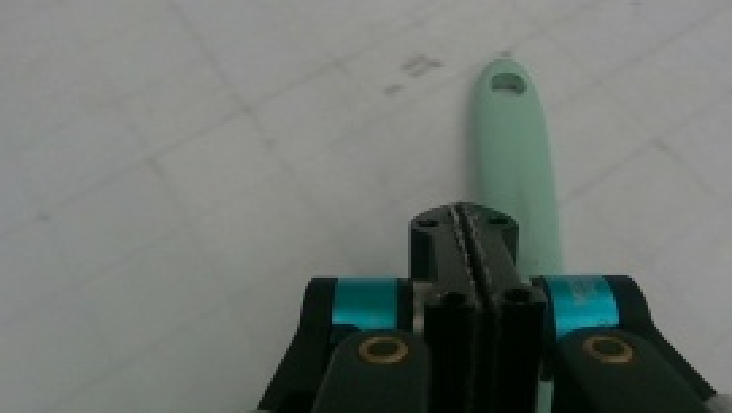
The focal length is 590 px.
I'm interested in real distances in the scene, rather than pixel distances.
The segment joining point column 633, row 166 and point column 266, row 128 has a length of 8.1 cm.
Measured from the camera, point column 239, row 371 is 10.7 cm away.
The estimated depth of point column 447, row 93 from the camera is 13.6 cm.
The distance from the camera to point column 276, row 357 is 10.7 cm.
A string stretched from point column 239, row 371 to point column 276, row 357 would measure 0.7 cm.
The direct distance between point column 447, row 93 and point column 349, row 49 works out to 2.6 cm.
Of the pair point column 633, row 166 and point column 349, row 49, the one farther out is point column 349, row 49.
